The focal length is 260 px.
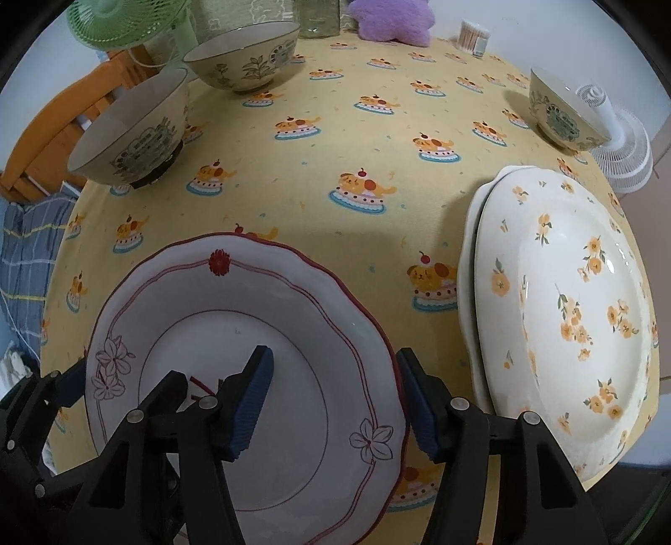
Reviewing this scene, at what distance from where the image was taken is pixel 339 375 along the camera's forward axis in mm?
107

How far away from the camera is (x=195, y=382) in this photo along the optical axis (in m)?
0.12

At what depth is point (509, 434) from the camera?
0.196 feet

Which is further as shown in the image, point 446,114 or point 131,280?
point 446,114

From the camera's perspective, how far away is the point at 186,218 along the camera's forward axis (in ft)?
0.52

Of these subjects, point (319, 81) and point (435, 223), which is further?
point (319, 81)

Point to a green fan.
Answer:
(122,21)

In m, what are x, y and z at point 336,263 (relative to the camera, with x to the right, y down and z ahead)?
(0.002, -0.013, 0.145)

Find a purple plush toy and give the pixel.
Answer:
[389,18]

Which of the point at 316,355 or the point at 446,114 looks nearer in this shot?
the point at 316,355

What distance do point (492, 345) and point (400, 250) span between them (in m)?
0.08

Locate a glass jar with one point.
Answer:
[318,16]

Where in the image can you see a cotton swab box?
(474, 35)

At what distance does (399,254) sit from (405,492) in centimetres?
13.6

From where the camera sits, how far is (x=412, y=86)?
211 mm

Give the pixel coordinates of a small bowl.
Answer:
(562, 112)

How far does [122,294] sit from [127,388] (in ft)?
0.18

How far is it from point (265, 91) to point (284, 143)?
108 millimetres

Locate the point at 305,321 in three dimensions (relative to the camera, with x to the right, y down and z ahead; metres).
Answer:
(-0.012, 0.015, 0.113)

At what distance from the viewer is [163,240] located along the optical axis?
15.5 centimetres

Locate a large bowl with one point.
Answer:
(129, 130)

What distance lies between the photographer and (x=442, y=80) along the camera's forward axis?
221 millimetres

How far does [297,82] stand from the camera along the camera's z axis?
215mm
